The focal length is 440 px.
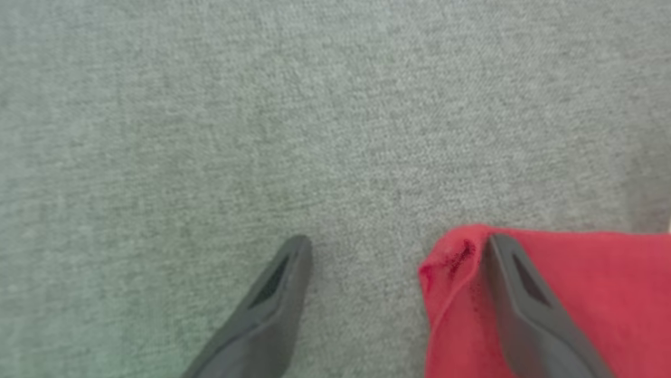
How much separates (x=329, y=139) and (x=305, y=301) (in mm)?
37

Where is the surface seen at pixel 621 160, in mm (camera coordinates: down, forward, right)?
(-8, 102, 71)

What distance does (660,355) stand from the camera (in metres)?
0.09

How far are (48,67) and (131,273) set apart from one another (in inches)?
2.14

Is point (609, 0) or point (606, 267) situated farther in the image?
point (609, 0)

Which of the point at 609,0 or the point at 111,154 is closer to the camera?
the point at 111,154

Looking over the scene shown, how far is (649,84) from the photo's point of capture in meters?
0.11

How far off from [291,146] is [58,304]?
56 millimetres

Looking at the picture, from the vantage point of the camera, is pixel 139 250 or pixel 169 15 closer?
pixel 139 250

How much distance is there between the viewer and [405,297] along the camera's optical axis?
3.55 inches

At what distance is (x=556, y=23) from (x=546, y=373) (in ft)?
0.32

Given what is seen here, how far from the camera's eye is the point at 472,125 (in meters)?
0.10

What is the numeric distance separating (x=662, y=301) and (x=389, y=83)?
0.271 ft

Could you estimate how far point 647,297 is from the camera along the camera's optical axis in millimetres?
91

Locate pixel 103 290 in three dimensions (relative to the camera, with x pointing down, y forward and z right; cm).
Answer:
(2.0, 9.1, -4.5)

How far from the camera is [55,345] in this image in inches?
3.44

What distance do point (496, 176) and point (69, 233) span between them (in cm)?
9.2

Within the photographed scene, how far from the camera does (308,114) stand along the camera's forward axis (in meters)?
0.11

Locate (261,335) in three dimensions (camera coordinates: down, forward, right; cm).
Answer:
(2.5, 7.5, -1.2)

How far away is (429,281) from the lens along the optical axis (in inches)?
3.61

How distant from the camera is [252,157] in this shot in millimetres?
101
